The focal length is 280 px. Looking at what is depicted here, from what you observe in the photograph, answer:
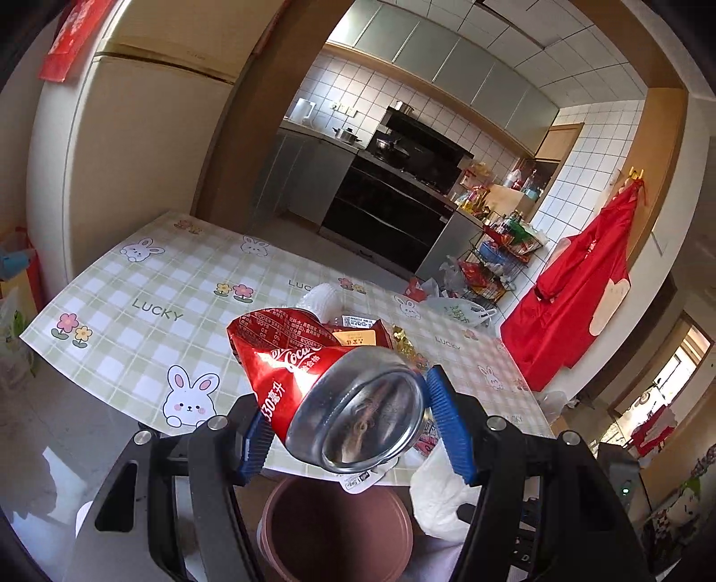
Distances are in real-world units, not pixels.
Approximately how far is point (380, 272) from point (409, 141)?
1262mm

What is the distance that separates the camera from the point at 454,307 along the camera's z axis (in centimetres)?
155.9

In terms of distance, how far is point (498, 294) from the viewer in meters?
1.691

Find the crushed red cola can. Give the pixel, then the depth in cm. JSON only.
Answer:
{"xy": [322, 381], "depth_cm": 8.3}

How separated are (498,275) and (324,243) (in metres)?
1.347

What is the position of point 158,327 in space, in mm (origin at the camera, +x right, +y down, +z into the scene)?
(-299, 44, 336)

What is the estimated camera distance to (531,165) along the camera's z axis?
191.7 cm

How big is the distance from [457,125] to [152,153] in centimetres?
261.4

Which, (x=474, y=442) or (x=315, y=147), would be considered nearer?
(x=474, y=442)

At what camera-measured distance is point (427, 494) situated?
0.636 feet

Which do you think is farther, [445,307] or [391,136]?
[391,136]

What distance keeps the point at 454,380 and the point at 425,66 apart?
7.959ft

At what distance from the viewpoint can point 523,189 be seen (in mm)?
1787

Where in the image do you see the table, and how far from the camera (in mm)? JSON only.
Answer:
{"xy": [134, 314], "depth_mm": 325}

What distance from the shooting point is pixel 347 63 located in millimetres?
1956

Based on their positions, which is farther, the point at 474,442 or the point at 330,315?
the point at 330,315

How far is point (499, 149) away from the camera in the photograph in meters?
2.202

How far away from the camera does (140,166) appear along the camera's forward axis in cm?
42.4

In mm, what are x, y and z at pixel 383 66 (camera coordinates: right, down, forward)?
(242, -2034, 1782)
